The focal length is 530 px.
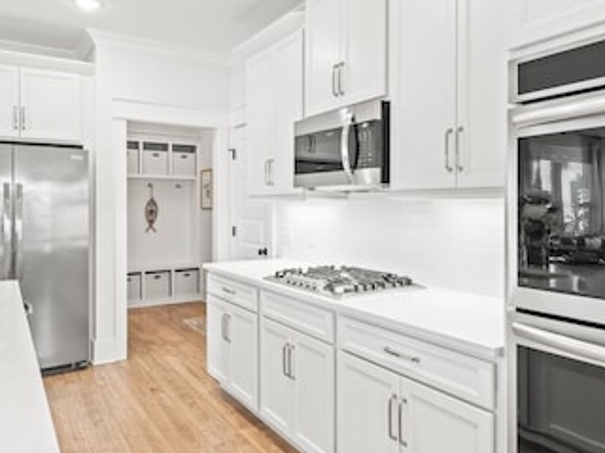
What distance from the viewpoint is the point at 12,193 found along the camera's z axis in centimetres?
404

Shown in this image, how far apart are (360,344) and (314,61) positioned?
1628mm

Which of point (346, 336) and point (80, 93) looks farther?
point (80, 93)

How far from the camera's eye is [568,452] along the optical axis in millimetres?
1409

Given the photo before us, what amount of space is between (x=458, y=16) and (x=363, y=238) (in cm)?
156

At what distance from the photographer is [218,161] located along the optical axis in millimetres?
5121

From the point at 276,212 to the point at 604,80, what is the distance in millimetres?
3235

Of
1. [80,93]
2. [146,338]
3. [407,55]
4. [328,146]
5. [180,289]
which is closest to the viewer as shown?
[407,55]

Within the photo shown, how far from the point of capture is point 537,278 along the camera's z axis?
1452mm

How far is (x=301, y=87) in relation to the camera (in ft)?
10.5

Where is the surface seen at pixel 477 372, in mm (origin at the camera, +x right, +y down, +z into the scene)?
(569, 468, 1719)

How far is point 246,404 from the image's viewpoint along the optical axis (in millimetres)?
3315

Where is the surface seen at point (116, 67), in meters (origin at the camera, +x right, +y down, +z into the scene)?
(-1.58, -1.38, 4.48)

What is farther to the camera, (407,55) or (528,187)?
(407,55)

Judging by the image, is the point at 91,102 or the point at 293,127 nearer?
the point at 293,127

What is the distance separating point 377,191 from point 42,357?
3089 mm

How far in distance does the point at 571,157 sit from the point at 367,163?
4.19 ft

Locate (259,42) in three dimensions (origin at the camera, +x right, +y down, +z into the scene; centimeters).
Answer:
(-29, -131, 364)

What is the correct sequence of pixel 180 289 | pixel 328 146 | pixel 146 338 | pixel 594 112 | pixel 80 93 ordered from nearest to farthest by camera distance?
pixel 594 112, pixel 328 146, pixel 80 93, pixel 146 338, pixel 180 289

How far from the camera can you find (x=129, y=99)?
453 centimetres

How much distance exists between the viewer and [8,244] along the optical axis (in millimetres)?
4057

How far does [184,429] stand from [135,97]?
277 centimetres

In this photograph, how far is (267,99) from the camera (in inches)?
144
